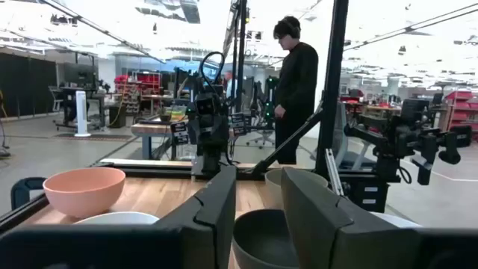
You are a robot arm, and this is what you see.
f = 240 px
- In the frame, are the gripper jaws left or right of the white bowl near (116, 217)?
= right
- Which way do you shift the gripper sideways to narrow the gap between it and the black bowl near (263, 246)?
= right
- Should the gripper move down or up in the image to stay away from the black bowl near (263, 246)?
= up
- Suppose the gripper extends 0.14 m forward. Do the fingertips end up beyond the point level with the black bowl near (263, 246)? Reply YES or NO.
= NO.
